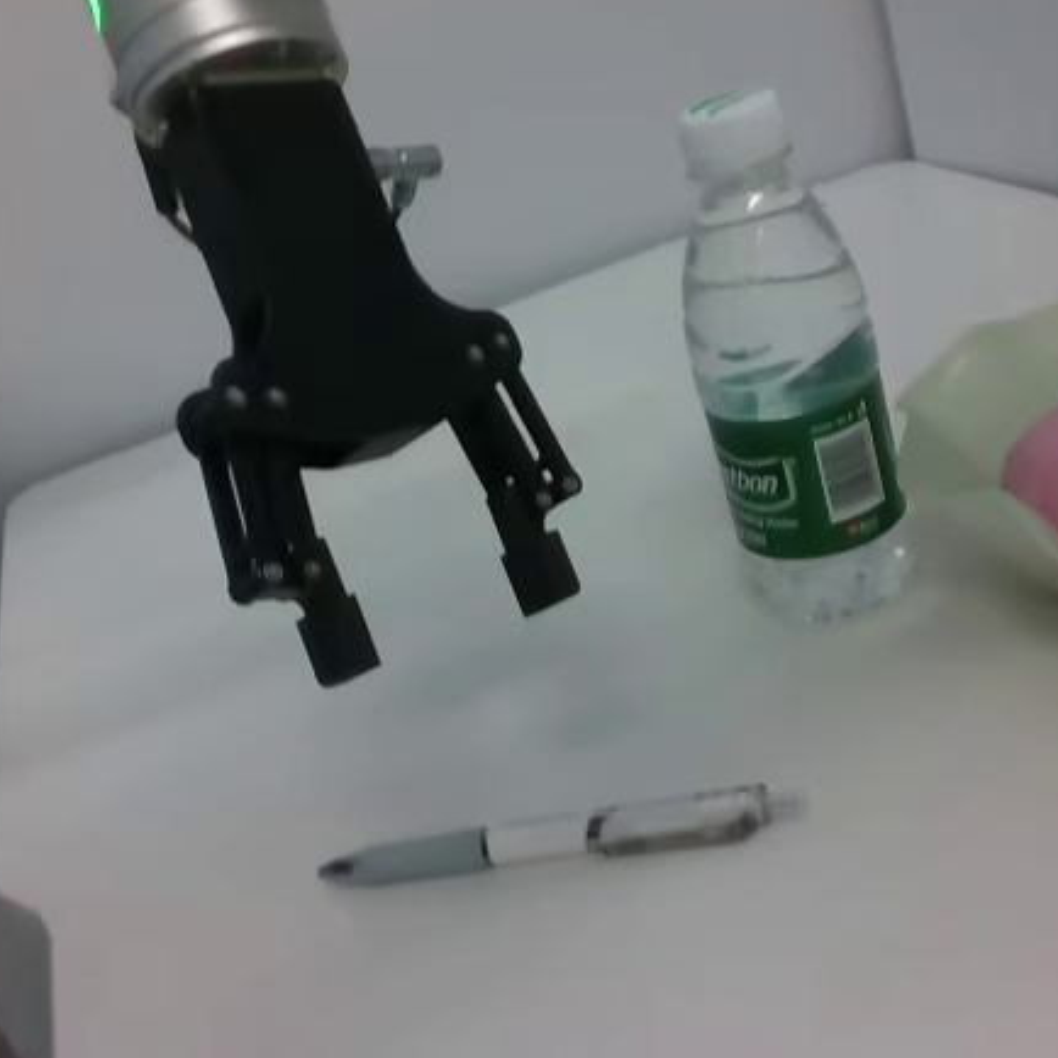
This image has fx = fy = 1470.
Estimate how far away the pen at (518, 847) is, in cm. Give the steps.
True size ≈ 14.7 cm
Edges: (323, 877), (801, 804)
Size in the image = √((801 - 323)² + (877 - 804)²) = 484 px
Depth = focal length × true size / size in the image = 1470 × 14.7 / 484 = 44.6 cm
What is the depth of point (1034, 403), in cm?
53.8
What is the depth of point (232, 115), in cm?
37.5
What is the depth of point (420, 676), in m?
0.551
